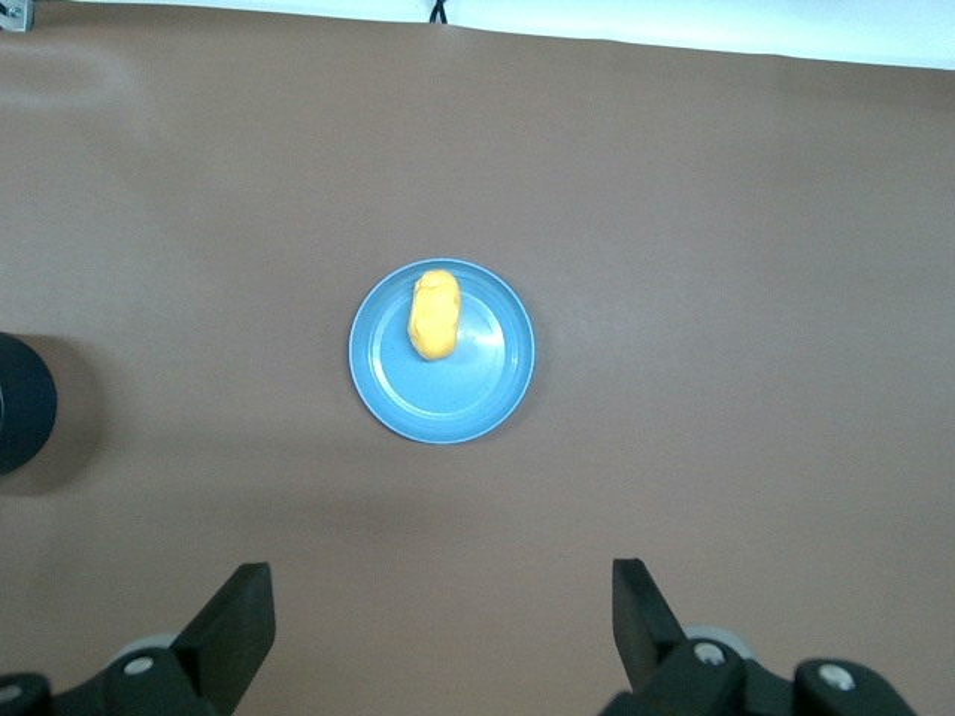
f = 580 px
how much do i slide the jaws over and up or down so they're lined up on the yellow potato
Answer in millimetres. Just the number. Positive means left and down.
+30, -65

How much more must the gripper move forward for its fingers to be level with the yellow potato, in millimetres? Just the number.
428

